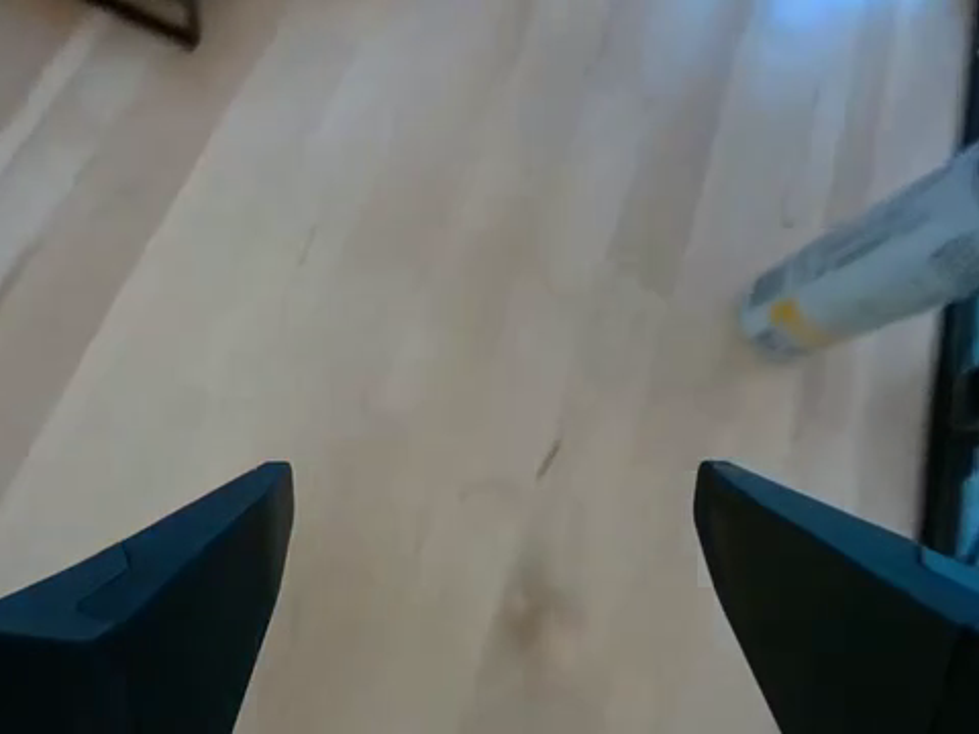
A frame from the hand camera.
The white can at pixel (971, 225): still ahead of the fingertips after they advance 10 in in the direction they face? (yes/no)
no

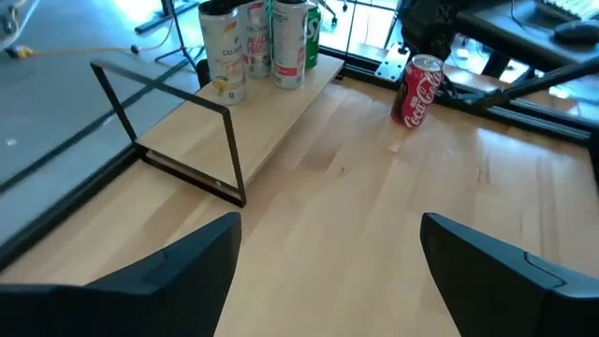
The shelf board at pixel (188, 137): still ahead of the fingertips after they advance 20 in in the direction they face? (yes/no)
no

